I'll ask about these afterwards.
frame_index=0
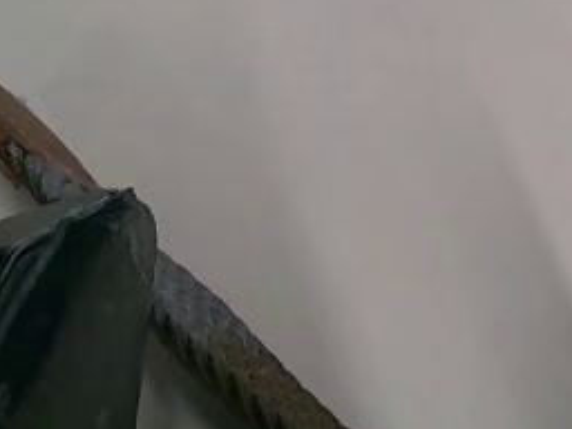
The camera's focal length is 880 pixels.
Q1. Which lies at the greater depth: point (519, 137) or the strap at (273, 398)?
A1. point (519, 137)

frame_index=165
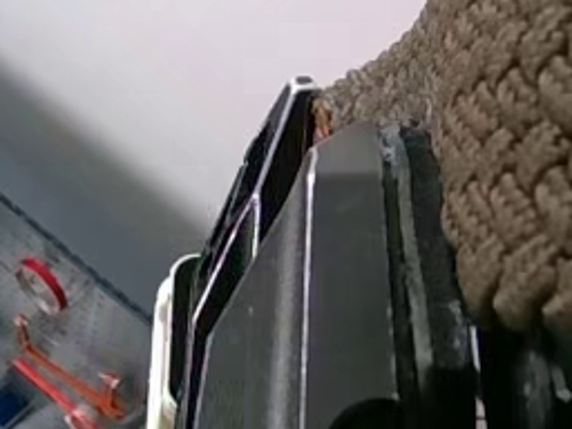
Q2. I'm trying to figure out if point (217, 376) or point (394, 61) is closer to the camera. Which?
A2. point (217, 376)

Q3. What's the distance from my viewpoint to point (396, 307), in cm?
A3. 6.5

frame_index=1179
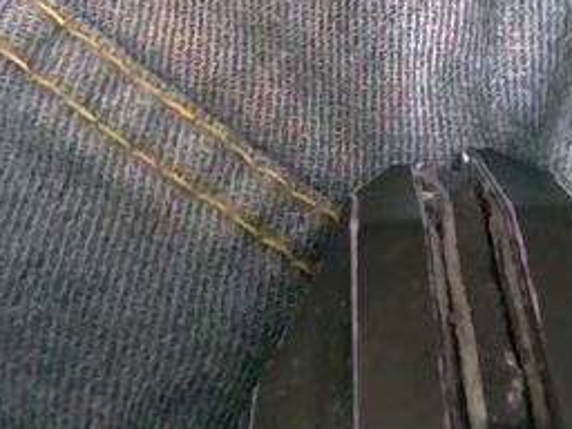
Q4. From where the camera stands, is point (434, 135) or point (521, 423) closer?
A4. point (521, 423)

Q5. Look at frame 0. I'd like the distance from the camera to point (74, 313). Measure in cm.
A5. 7.5

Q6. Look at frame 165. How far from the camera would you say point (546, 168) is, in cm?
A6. 6.0

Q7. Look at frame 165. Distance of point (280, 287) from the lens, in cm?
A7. 6.8

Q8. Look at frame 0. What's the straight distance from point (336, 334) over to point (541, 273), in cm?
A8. 3.7

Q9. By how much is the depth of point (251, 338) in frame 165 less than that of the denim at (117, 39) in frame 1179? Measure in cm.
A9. 2.9

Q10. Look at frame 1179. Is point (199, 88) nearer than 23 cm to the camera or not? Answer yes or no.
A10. Yes.

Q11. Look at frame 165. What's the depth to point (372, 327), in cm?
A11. 6.3

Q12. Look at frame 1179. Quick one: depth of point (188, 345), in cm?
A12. 9.3

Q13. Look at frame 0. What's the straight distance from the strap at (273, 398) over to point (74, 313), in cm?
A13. 4.5

